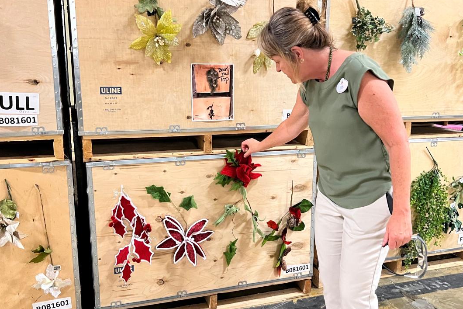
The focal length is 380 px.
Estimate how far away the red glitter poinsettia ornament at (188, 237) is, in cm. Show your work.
Edge pixels: (155, 248), (214, 232)
Real size ≈ 33.7 cm
Apparent size = √((214 − 155)² + (248 − 232)²) = 61 px
Distance from the camera = focal length × real size ÷ apparent size = 380 × 33.7 ÷ 61 = 209.9 cm
